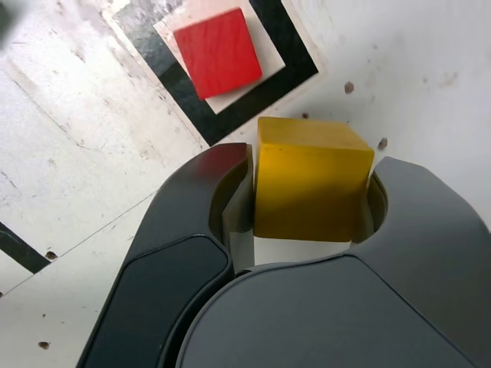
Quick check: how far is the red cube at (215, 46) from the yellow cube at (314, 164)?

11.5 cm.

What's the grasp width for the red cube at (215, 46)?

4.1 cm.

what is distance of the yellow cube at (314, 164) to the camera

9.7 cm.

